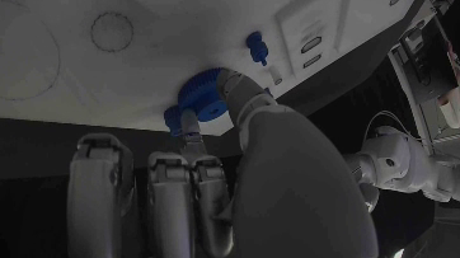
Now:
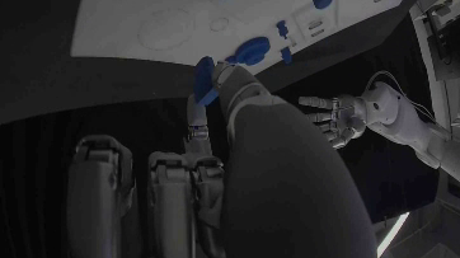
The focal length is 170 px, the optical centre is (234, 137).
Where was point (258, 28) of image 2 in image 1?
[212, 48]
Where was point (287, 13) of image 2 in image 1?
[267, 14]
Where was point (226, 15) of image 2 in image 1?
[127, 9]
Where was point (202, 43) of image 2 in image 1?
[104, 83]
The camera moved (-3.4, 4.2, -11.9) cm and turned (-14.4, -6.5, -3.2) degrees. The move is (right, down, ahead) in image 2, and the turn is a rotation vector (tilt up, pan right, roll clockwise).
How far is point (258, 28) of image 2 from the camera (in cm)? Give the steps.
In image 1: (212, 48)
Lens distortion: too large to triangulate
Depth ≈ 22.4 cm
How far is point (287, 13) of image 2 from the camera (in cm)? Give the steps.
In image 1: (267, 14)
Lens distortion: too large to triangulate
Depth ≈ 20.5 cm
